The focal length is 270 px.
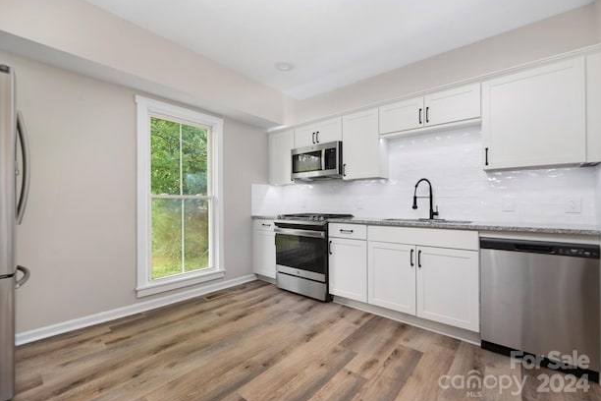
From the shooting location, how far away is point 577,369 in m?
1.80

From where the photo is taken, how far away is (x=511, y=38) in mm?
2526

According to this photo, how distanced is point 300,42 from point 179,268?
286 cm

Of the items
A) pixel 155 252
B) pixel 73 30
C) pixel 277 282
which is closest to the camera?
pixel 73 30

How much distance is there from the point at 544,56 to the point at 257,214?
356cm

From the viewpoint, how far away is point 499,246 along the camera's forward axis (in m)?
2.06

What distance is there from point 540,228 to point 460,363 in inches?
43.0

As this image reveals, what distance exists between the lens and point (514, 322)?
1.99 meters

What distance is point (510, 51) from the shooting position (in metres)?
2.53

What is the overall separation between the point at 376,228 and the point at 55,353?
111 inches

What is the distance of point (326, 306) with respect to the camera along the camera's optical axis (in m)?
3.00

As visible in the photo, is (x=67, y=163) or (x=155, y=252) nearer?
(x=67, y=163)

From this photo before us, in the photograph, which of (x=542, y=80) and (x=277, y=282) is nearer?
(x=542, y=80)

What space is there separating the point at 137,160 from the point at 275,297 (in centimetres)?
214

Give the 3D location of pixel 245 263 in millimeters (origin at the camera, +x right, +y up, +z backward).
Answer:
(-795, -905, -3900)

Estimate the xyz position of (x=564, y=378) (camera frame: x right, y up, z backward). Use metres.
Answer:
(1.69, -1.15, -1.78)

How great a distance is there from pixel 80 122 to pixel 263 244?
245 centimetres

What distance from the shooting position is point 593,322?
1.74 metres

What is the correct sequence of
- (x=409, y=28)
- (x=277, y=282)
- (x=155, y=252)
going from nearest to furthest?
(x=409, y=28) < (x=155, y=252) < (x=277, y=282)

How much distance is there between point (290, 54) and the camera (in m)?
3.01

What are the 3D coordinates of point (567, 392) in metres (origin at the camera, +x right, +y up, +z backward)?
(1.59, -1.15, -1.66)

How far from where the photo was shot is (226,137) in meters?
3.70

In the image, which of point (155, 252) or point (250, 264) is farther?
point (250, 264)
